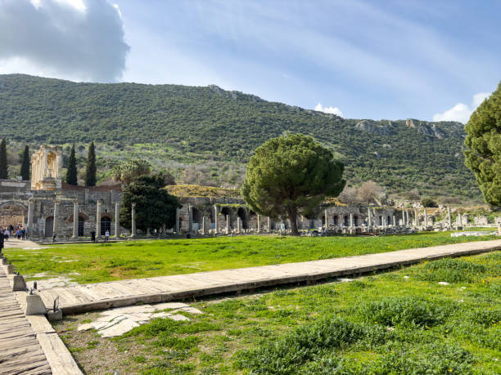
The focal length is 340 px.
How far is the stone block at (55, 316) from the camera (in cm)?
507.8
